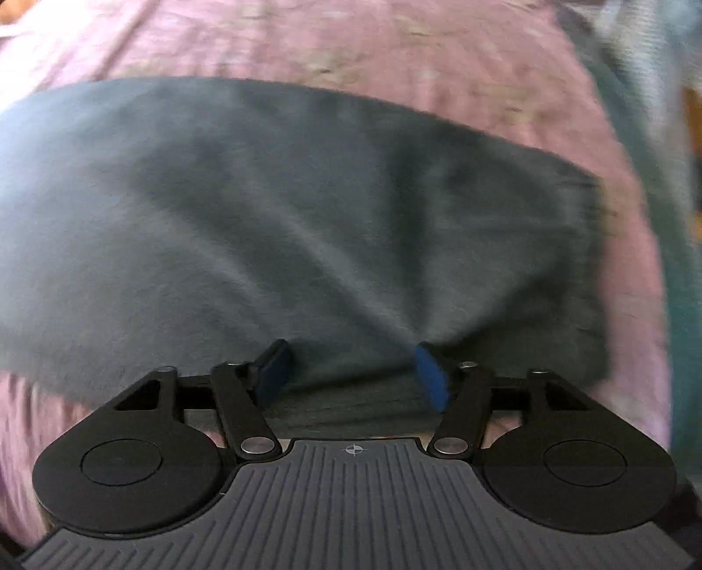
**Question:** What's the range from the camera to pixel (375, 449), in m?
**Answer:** 0.063 meters

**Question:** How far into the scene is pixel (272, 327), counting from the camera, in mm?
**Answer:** 163 millimeters

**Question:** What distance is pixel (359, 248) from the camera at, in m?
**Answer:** 0.175 meters

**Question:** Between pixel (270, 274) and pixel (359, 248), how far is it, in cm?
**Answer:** 5.1 centimeters

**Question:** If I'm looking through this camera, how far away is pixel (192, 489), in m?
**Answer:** 0.048 meters

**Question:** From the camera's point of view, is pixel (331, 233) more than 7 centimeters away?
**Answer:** yes

